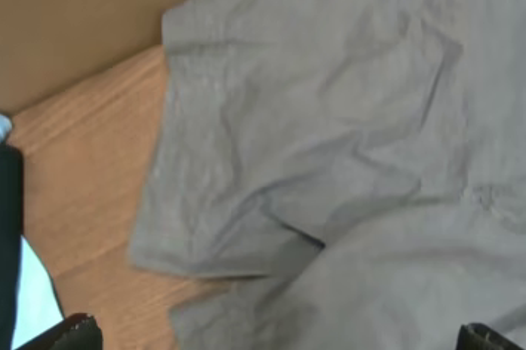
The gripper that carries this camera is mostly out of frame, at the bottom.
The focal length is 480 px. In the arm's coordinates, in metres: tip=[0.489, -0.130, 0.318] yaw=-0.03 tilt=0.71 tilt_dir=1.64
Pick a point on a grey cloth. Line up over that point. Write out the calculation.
Grey cloth: pixel (442, 160)
Where the gripper would land: (307, 303)
Gap right in the image ≈ 0.118 m
Gap up in the image ≈ 0.124 m
Image right, in the arm's axes = (cos(yaw), sin(yaw)) = (cos(-0.03), sin(-0.03)) = (1.000, -0.030)
Image up, in the arm's axes = (-sin(yaw), cos(yaw)) = (0.030, 1.000)
Move = gap right · image right + gap up · image up = 0.118 · (1.000, -0.030) + 0.124 · (0.030, 1.000) = (0.122, 0.120) m
New position = tip + move = (0.489, -0.130) + (0.122, 0.120) = (0.611, -0.010) m
Distance to move = √(0.122² + 0.120²) = 0.171 m
Lined up to begin with (within 0.02 m)? 0.171 ≥ 0.02, so no
